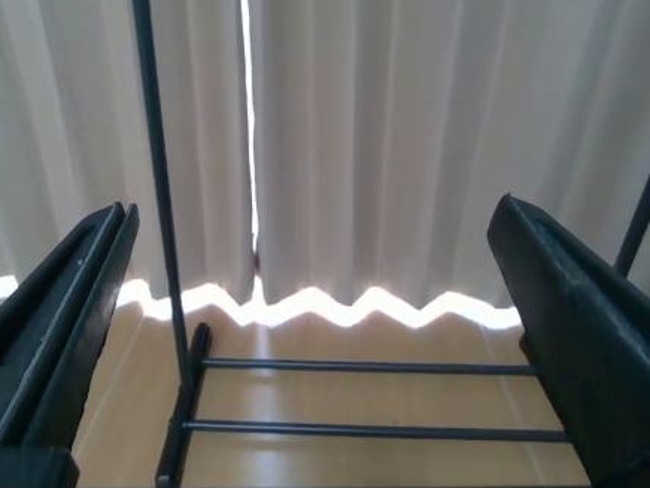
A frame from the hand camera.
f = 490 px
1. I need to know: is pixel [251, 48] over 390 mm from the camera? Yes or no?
yes
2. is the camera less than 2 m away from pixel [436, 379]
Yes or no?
yes
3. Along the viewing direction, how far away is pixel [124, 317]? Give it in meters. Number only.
1.140
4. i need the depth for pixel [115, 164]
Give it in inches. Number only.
40.7
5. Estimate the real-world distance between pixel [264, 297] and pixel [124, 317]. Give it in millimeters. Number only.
345
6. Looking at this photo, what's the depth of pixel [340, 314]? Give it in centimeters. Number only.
119.0
